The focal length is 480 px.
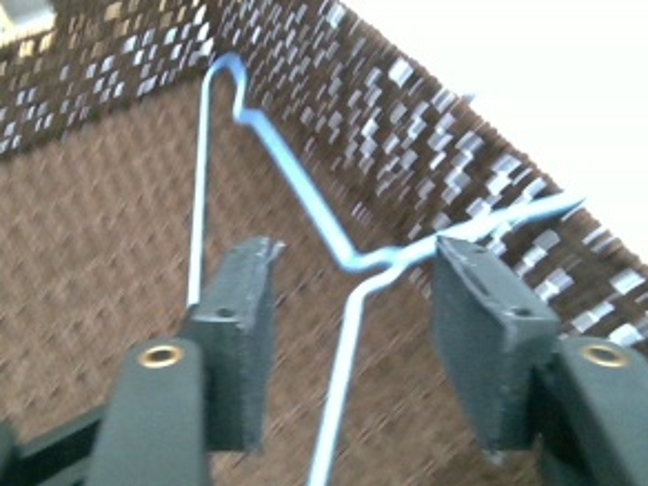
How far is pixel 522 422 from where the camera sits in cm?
7.7

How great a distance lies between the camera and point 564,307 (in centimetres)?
16.7

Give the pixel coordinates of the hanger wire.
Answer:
(322, 220)

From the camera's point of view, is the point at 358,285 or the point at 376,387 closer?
the point at 376,387

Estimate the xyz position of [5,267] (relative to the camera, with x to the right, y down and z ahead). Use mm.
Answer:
(-176, 13, 257)

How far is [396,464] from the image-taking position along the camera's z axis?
21.2 cm

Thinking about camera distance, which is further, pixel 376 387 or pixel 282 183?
pixel 282 183

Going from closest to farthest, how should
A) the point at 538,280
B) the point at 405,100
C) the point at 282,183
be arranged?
1. the point at 538,280
2. the point at 405,100
3. the point at 282,183

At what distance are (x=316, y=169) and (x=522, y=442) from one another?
0.739 ft

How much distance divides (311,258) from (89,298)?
12.0 cm

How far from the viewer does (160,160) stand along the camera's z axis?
0.974 ft

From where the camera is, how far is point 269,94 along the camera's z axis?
11.74 inches

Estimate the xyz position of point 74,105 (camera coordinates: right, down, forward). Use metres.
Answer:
(-0.160, -0.088, 0.302)

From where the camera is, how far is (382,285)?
0.256 metres

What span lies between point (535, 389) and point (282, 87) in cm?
24.0

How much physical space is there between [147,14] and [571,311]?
0.926ft

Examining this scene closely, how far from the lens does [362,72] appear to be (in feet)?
0.687

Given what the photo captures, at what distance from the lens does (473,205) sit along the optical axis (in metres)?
0.188
